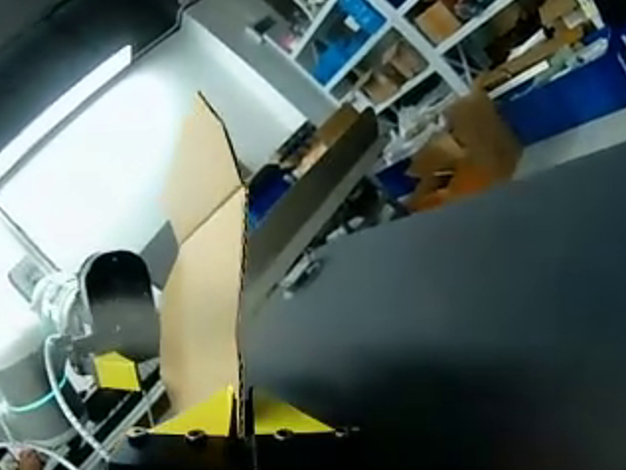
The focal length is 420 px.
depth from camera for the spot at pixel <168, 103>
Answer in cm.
342 centimeters

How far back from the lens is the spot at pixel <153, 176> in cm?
326 centimeters

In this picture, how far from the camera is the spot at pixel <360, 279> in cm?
54 centimeters

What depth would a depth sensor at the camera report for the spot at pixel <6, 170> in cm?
267 centimeters

